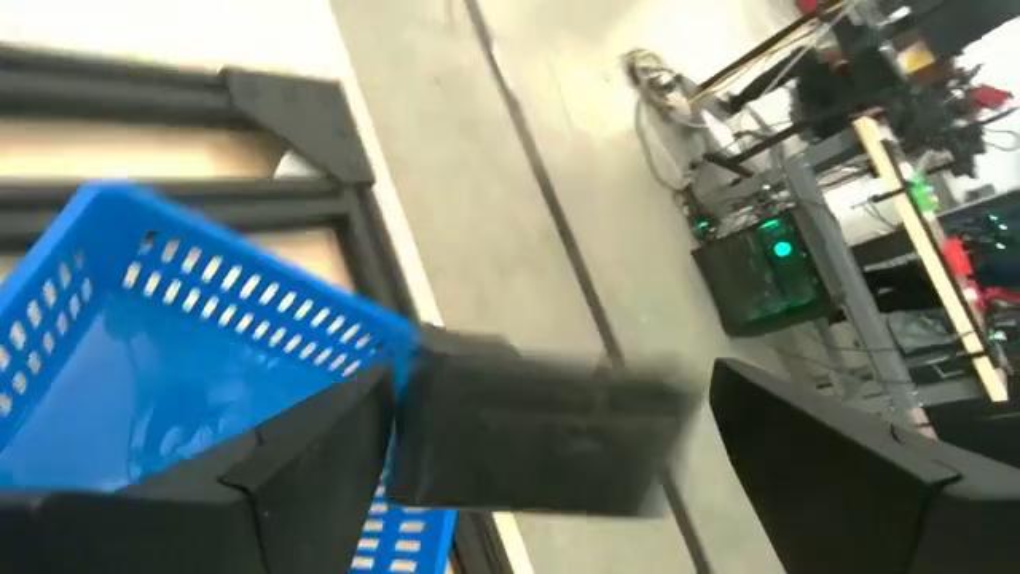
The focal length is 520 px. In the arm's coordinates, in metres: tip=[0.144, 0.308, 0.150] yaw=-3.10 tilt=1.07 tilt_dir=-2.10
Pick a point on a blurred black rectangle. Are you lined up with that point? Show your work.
Blurred black rectangle: pixel (541, 434)
Spot straight below the gripper: (561, 382)
Gap right in the picture: about -0.013 m
Gap up in the picture: about -0.012 m
Picture right, in the arm's axes = (cos(yaw), sin(yaw)) = (cos(-3.10), sin(-3.10)) = (-0.999, -0.042)
Picture up, in the arm's axes = (-sin(yaw), cos(yaw)) = (0.042, -0.999)
Move = gap right * picture right + gap up * picture up = -0.013 * (-0.999, -0.042) + (-0.012) * (0.042, -0.999) = (0.012, 0.013) m
New position = tip + move = (0.144, 0.308) + (0.012, 0.013) = (0.156, 0.321) m
Length of the move = sqrt(0.012^2 + 0.013^2) = 0.018 m
Lined up (within 0.02 m)? 0.018 < 0.02, so yes
